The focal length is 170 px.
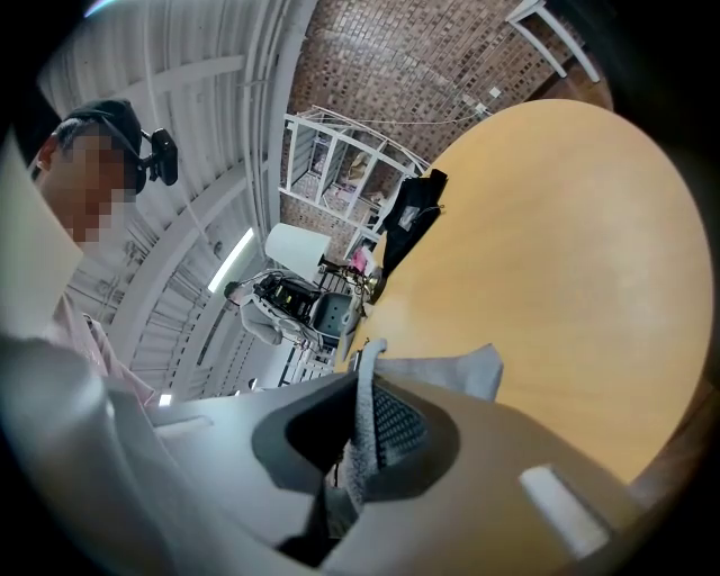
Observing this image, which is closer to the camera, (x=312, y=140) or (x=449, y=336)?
(x=449, y=336)

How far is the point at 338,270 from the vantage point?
0.562m

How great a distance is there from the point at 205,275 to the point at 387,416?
11.971 feet

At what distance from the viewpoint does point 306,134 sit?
1492 millimetres

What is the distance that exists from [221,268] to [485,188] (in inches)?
116.29

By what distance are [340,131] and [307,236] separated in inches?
64.92

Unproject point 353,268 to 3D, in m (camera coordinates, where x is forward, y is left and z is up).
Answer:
(0.553, 0.027, 0.063)

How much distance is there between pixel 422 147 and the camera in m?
1.611

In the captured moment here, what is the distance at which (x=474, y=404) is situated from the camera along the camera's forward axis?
0.061 m

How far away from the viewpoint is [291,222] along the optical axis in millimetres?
3390

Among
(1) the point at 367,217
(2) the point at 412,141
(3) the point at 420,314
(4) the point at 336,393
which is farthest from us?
(1) the point at 367,217

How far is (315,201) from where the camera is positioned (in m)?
2.035

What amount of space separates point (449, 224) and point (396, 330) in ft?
0.814

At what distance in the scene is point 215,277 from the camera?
2.010 m

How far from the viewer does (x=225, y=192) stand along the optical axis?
1.740 metres

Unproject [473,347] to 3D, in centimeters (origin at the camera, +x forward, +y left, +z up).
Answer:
(16.9, -12.8, -6.9)

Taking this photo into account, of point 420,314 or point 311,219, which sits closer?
point 420,314

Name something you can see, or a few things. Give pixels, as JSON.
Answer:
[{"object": "cloth", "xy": [363, 433]}]
